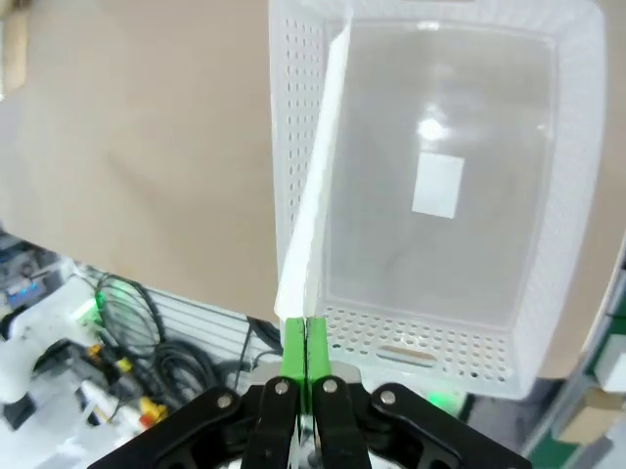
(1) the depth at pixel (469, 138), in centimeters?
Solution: 25.0 cm
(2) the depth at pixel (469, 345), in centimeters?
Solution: 28.8 cm
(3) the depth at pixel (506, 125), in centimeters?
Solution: 23.5 cm
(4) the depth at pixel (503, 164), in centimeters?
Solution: 24.7 cm
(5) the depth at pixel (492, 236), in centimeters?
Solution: 27.1 cm
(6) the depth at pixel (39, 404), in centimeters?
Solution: 243.2 cm
